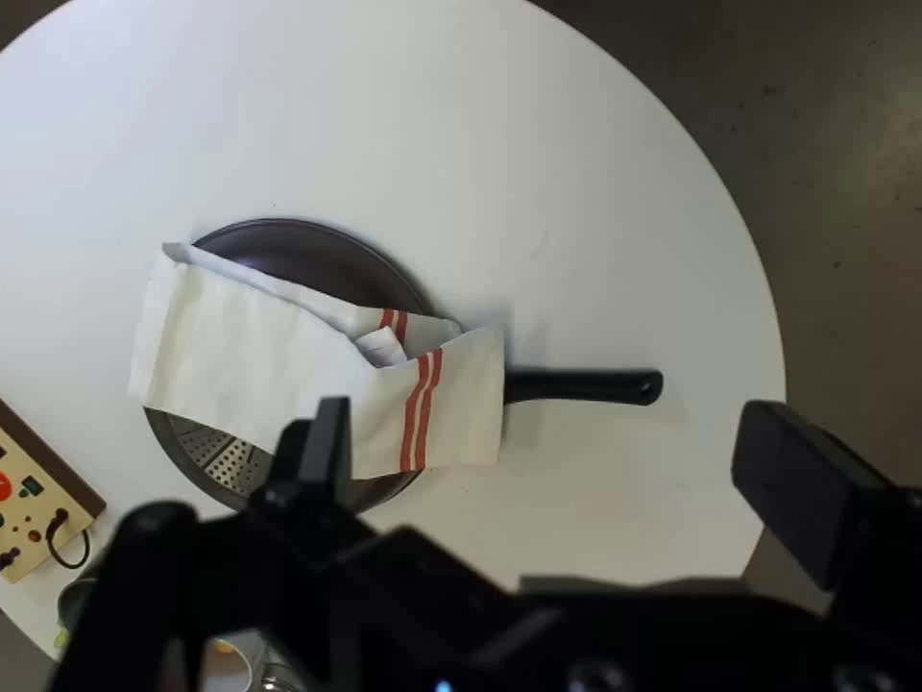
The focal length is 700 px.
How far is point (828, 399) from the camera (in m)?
1.525
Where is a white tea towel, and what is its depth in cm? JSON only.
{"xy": [251, 344], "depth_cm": 60.8}
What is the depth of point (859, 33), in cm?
128.9
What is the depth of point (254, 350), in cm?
60.8
